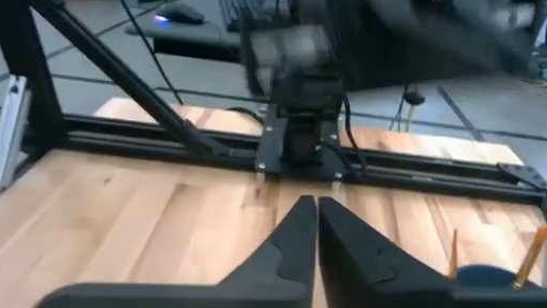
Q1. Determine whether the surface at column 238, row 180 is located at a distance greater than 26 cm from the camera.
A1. Yes

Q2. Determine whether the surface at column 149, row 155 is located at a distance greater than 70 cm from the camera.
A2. No

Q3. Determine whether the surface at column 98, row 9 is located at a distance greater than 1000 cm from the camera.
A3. No

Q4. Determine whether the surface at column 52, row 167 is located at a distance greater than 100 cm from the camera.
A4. No

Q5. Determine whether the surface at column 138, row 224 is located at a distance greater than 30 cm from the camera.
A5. Yes

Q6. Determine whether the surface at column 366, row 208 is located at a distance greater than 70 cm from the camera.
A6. No

